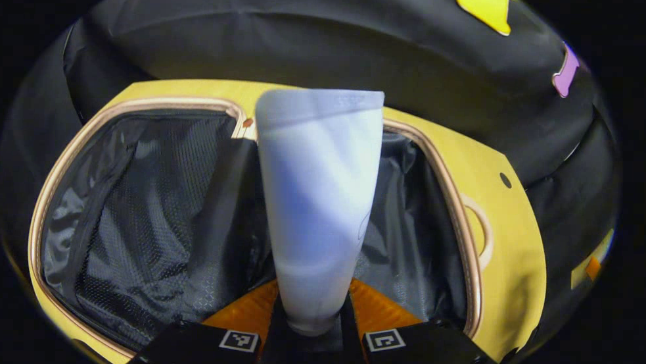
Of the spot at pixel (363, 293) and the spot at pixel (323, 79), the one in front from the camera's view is the spot at pixel (363, 293).
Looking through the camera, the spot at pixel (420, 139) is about 10 in away.
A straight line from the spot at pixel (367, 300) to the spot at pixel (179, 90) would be 17 in long.
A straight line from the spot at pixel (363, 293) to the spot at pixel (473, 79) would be 18 in long.
